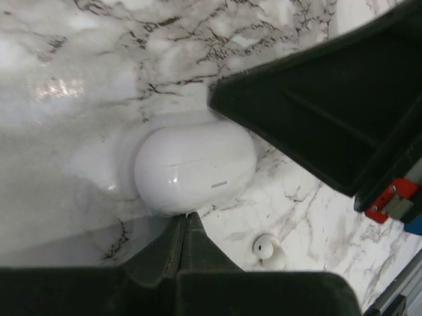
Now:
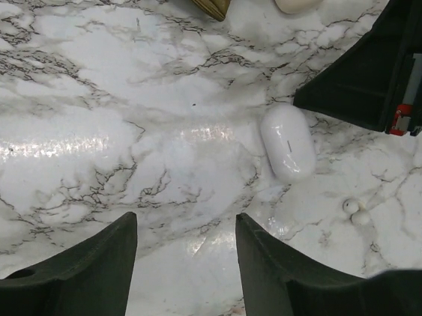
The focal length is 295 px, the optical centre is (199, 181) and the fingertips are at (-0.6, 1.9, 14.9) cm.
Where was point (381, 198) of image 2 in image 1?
[293, 224]
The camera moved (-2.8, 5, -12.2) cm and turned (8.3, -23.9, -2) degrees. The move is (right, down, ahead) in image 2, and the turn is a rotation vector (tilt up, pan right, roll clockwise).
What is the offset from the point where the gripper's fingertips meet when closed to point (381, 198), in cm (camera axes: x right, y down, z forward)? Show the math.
Match in image 1: (293, 224)
Lens distortion: small
With the camera's turn undone = (293, 224) rotated by (-8.3, 23.9, 2) degrees = (466, 295)
Parallax in y = 295 - 198 = 97 px
Pixels from centre = 295 - 181 = 114 px
Depth = (focal length * move down - pixels from centre * move ahead) / parallax = (295 * 5 - 114 * (-12.2)) / 97 = (1475 - (-1390.8)) / 97 = 2865.8 / 97 = 29.5 cm
Right of the camera ~ 18.5 cm
Down from the camera ~ 1.7 cm
Offset = (right, down, depth) - fingertips = (18.5, 1.7, 29.5) - (-0.6, 1.9, 14.9) = (19.1, -0.2, 14.6) cm
Between the fingers? no
